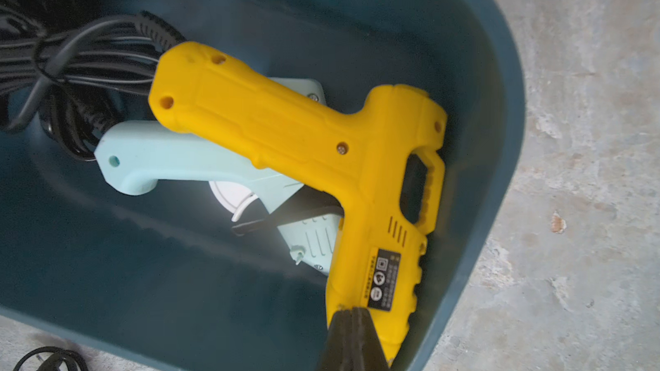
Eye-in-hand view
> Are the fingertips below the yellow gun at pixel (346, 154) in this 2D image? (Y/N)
Y.
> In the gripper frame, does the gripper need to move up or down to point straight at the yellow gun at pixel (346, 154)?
up
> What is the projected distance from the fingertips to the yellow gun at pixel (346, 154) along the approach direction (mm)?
28
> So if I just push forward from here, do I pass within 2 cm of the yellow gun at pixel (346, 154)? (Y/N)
N.
